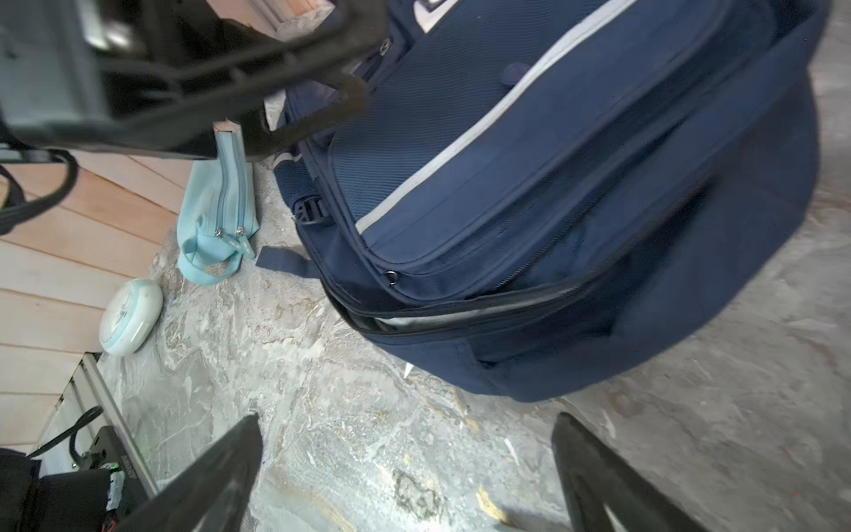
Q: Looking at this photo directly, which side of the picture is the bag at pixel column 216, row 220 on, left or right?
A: left
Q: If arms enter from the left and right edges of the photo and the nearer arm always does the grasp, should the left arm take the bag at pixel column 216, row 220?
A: yes
